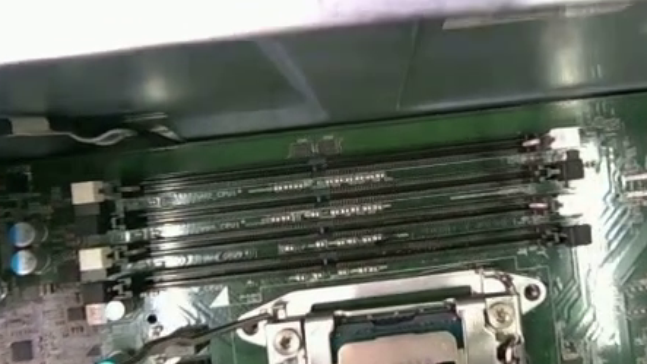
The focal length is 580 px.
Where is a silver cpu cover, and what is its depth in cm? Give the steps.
Pixel: (338, 341)
Opposite edges: (268, 361), (524, 355)
Size in pixels = √((524 - 268)² + (361 - 355)²) = 256 px
Real size ≈ 8.3 cm
Distance from the camera = focal length · real size / size in pixels = 580 · 8.3 / 256 = 18.8 cm
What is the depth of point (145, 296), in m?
0.189
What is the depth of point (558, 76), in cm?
15.7
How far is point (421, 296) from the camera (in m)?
0.190
